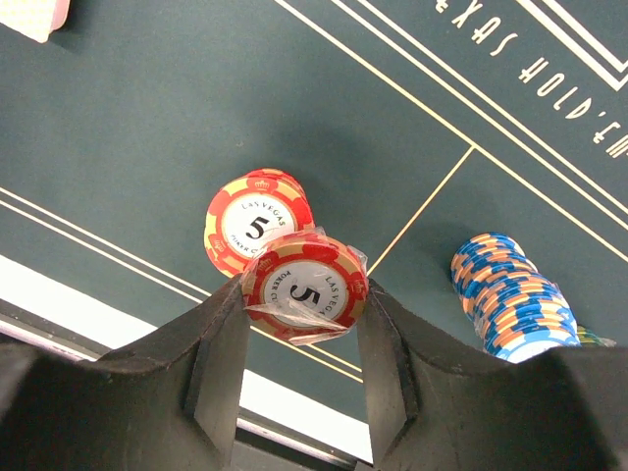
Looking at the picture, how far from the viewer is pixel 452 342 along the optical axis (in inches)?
3.30

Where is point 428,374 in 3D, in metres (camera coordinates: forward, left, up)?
(0.061, -0.019, -0.022)

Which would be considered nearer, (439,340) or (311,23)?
(439,340)

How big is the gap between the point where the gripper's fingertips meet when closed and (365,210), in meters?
0.071

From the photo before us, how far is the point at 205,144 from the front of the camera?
0.619ft

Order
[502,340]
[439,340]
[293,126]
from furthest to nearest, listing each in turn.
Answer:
[293,126], [502,340], [439,340]

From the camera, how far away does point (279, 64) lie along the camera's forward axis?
0.173m

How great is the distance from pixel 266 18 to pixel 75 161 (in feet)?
0.385

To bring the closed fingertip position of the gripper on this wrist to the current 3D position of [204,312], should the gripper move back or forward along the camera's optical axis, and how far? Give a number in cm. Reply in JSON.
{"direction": "back", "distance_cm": 4.7}

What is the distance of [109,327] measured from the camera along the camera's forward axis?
9.41 inches

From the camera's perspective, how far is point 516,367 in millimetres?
41

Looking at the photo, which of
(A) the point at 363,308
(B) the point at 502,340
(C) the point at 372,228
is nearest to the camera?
(A) the point at 363,308

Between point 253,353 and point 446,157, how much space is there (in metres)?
0.165

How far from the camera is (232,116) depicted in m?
0.183

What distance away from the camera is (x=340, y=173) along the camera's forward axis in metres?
0.195

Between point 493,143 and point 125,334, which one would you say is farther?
point 125,334

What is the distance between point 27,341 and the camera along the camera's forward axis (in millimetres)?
252

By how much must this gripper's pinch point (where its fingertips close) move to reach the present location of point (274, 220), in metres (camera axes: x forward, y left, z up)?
(0.006, 0.012, 0.024)

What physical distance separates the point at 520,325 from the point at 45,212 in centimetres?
23.9

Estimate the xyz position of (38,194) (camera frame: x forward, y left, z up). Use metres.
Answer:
(0.200, 0.143, 0.021)

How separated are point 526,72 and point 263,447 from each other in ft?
0.986

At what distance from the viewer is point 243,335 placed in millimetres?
130

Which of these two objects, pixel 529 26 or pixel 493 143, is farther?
pixel 493 143

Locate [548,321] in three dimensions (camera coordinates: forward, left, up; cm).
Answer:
(15.9, -9.8, -3.6)

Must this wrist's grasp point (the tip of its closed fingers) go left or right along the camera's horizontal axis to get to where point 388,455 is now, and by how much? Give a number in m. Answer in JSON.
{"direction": "right", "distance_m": 0.021}

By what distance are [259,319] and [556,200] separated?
0.558 feet

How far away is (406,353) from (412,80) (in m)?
0.139
